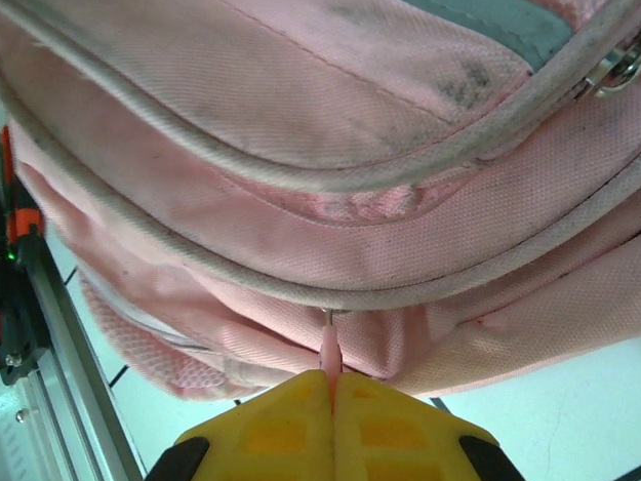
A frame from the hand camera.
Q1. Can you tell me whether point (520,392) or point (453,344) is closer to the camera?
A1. Point (453,344).

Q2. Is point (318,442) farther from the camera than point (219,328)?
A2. No.

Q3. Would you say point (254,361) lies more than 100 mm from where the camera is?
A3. Yes.

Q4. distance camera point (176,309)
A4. ~150 mm.

